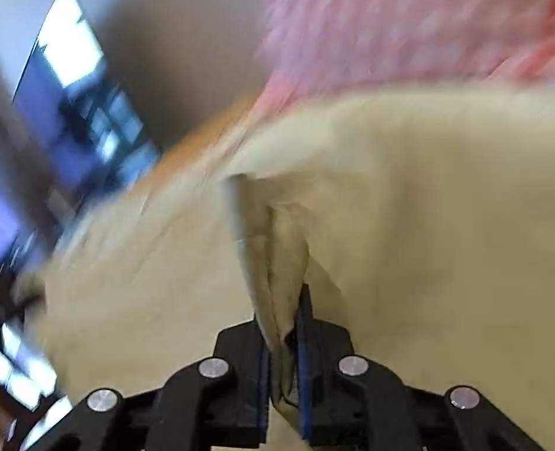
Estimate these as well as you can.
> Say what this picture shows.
A black gripper is holding a pinched fold of a large piece of beige cloth, with a blurry background behind it.
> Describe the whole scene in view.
A black gripper at the bottom of the frame pinches a fold of beige fabric, with more of the fabric spread out across the view. Behind it is a blurry red or pink and white patterned area at the upper right. The left side shows a blurry dark area with bright bluish patches.
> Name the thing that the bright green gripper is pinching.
The gripper is black; it's pinching beige fabric.
> So how far away from us is the point near 520,266 in this picture? (Unit: centimetres)
The depth is 13.7 centimetres.
> Does the spot at pixel 404,330 or the spot at pixel 14,201 sit farther from the camera?
The more distant is the spot at pixel 14,201.
> How much distance separates the camera from the spot at pixel 457,308? (Unit: centimetres)
About 13.9 centimetres.
